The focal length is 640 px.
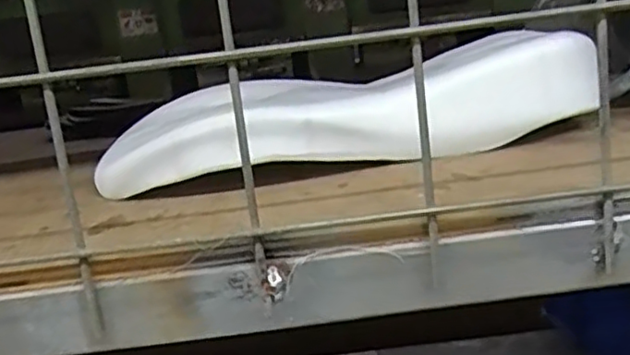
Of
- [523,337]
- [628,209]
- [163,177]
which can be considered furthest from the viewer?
[523,337]

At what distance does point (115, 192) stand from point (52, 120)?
109 millimetres

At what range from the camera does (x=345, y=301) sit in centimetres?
25.4

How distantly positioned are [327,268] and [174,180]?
0.111 meters

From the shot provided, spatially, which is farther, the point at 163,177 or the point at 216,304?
the point at 163,177

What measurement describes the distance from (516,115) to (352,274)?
0.468 feet

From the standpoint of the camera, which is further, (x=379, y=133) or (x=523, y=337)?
(x=523, y=337)

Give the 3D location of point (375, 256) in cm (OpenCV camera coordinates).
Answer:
(2.4, 3.1, 25.0)

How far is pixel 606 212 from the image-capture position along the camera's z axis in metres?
0.244

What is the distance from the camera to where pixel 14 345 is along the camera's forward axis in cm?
25.5

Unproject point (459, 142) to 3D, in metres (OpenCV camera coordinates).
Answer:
(0.076, -0.018, 0.333)

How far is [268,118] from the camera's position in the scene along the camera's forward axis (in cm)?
32.0

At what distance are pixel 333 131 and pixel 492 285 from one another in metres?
0.116

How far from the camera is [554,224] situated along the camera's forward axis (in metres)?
0.248

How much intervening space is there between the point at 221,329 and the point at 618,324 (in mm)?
732

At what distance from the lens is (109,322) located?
0.830 feet

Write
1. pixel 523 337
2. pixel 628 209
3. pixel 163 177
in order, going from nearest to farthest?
pixel 628 209 < pixel 163 177 < pixel 523 337

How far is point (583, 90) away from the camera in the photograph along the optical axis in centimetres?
35.3

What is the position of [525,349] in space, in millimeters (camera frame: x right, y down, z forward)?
(293, 240, 887)

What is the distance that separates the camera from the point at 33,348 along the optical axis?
0.837ft

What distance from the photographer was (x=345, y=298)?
9.99 inches

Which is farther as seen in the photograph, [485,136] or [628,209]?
[485,136]

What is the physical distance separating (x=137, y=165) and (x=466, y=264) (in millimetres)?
174
